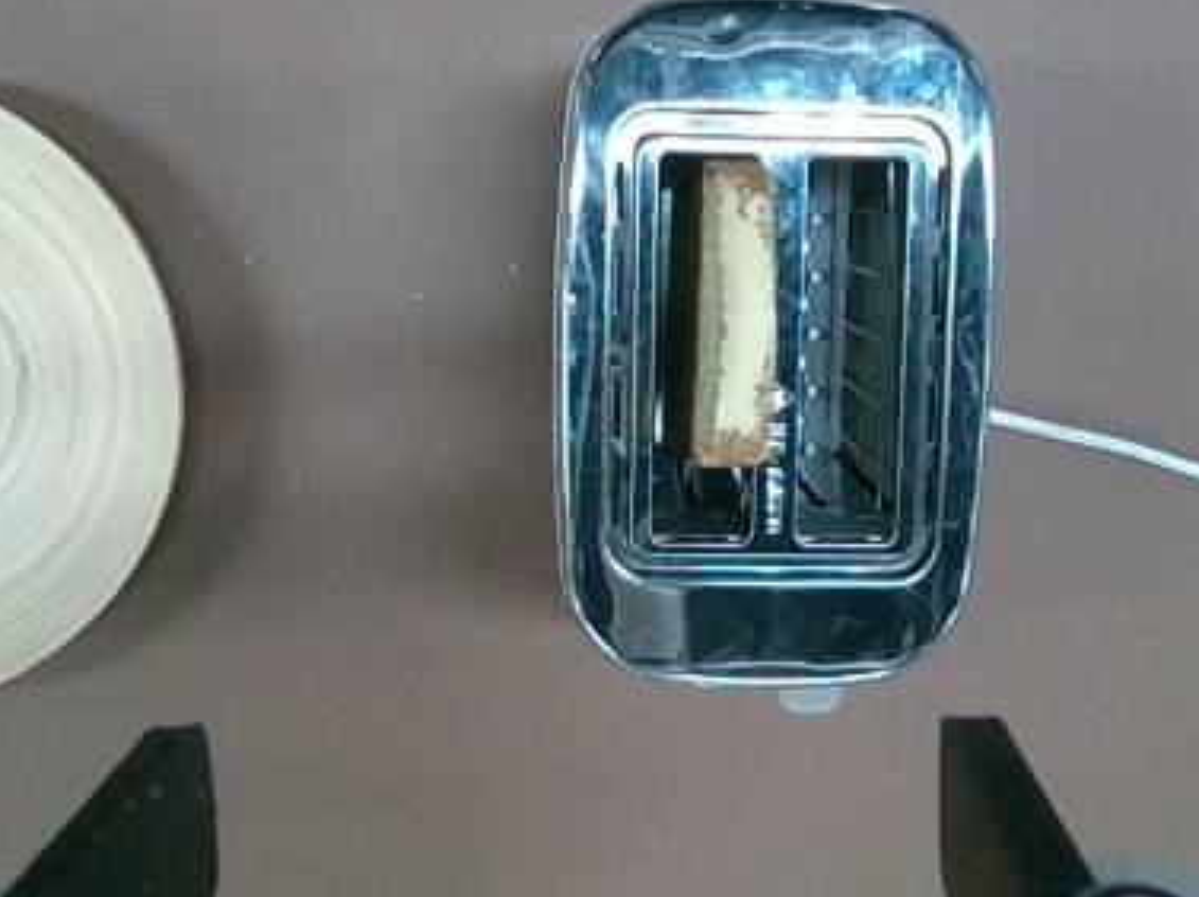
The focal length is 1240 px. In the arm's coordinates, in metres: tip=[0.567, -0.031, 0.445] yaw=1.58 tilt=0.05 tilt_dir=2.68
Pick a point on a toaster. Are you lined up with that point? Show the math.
Toaster: pixel (605, 326)
Going straight down, the gripper lands at: (605, 408)
Offset right in the picture ≈ 0.001 m
Offset up in the picture ≈ 0.029 m
Picture right, in the arm's axes = (cos(yaw), sin(yaw)) = (cos(1.58), sin(1.58)) = (-0.009, 1.000)
Picture up, in the arm's axes = (-sin(yaw), cos(yaw)) = (-1.000, -0.009)
Move = offset right × picture right + offset up × picture up = 0.001 × (-0.009, 1.000) + 0.029 × (-1.000, -0.009) = (-0.029, 0.001) m
New position = tip + move = (0.567, -0.031) + (-0.029, 0.001) = (0.538, -0.030) m
Distance to move = √((-0.029)² + 0.001²) = 0.029 m
Lined up (within 0.02 m)? 0.029 ≥ 0.02, so no
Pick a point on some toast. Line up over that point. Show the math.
Toast: pixel (733, 306)
Going straight down, the gripper lands at: (605, 408)
Offset right in the picture ≈ 0.044 m
Offset up in the picture ≈ 0.036 m
Picture right, in the arm's axes = (cos(yaw), sin(yaw)) = (cos(1.58), sin(1.58)) = (-0.009, 1.000)
Picture up, in the arm's axes = (-sin(yaw), cos(yaw)) = (-1.000, -0.009)
Move = offset right × picture right + offset up × picture up = 0.044 × (-0.009, 1.000) + 0.036 × (-1.000, -0.009) = (-0.036, 0.044) m
New position = tip + move = (0.567, -0.031) + (-0.036, 0.044) = (0.531, 0.013) m
Distance to move = √((-0.036)² + 0.044²) = 0.057 m
Already lined up (within 0.02 m)? 0.057 ≥ 0.02, so no
